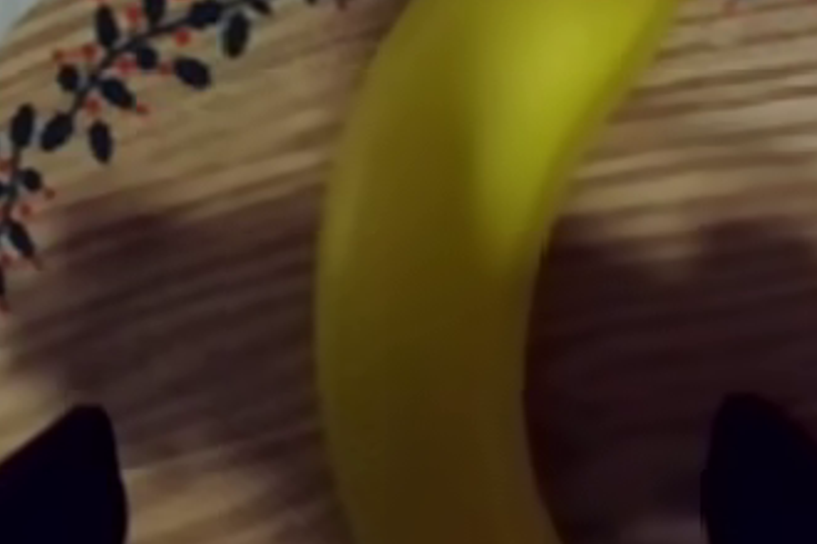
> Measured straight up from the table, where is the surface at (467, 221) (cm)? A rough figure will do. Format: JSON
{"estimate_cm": 4}
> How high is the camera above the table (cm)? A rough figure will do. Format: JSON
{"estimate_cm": 16}
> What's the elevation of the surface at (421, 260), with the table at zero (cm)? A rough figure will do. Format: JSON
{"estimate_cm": 4}
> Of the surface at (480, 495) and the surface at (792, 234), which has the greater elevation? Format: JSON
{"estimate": "surface at (480, 495)"}
